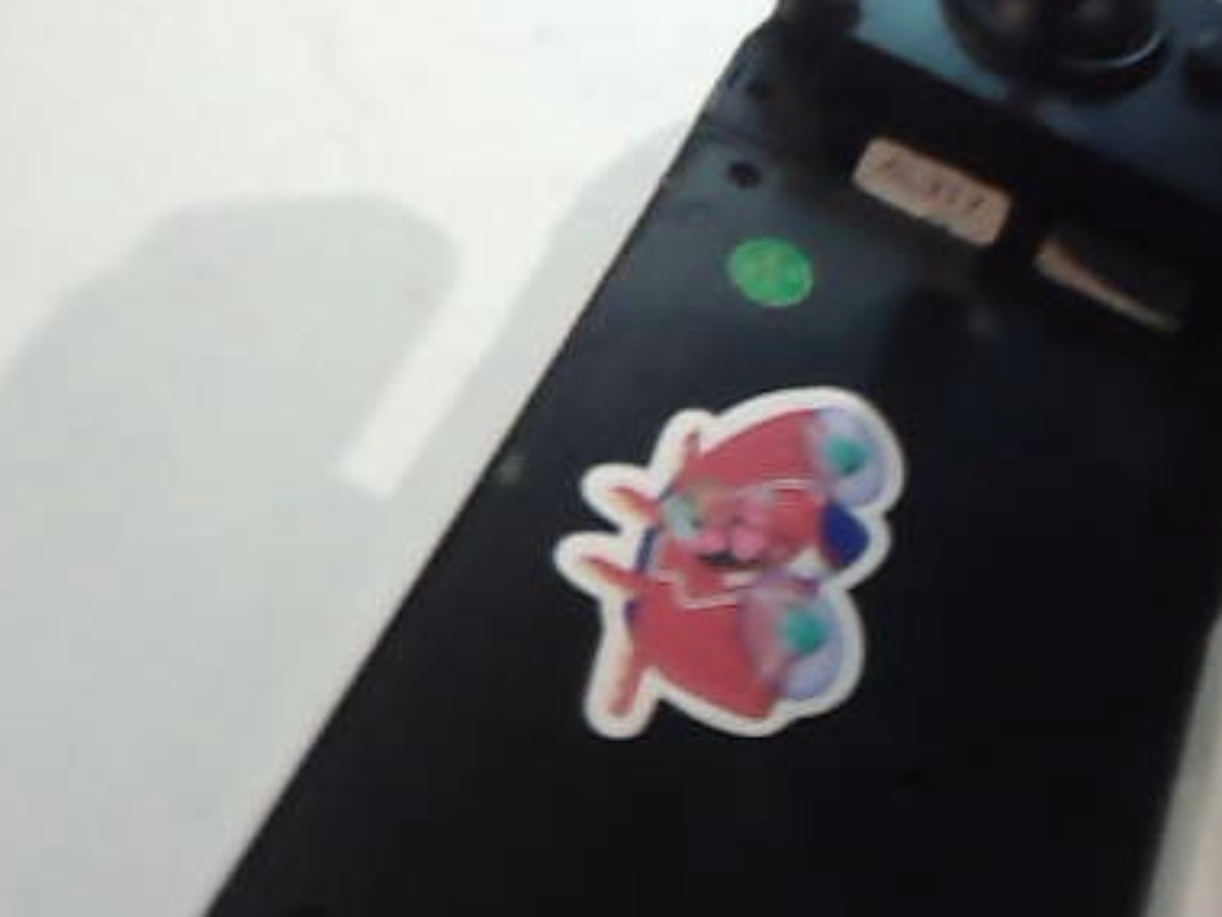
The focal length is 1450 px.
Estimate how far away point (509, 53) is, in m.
0.21
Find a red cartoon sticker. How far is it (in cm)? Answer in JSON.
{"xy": [750, 522], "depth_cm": 15.8}
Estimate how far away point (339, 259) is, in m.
0.19
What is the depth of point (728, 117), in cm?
19.1
